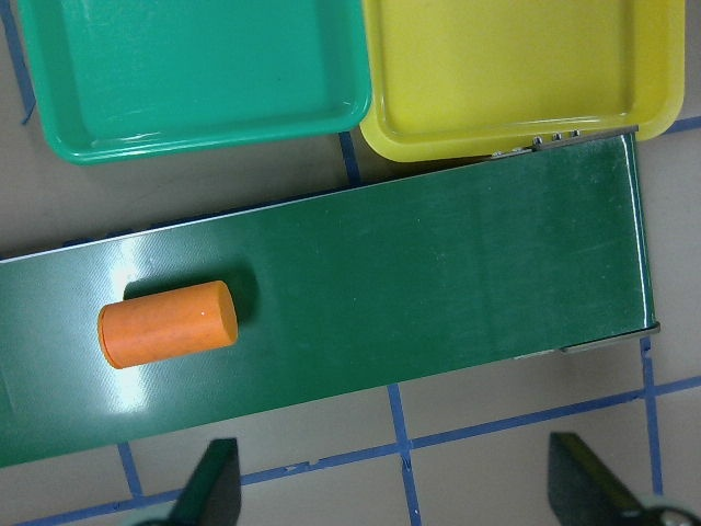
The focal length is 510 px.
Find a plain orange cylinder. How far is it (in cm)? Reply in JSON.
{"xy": [188, 320], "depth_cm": 33.5}
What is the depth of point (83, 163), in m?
0.387
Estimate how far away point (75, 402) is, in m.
0.373
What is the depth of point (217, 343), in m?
0.343
